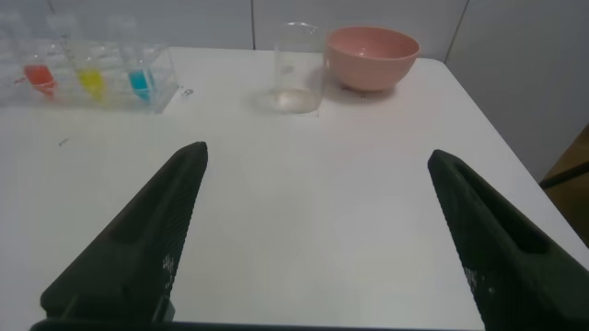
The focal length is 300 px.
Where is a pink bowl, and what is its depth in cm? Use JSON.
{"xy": [387, 46], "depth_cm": 51.9}
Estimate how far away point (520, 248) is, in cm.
7.9
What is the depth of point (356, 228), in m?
0.29
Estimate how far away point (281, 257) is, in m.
0.26
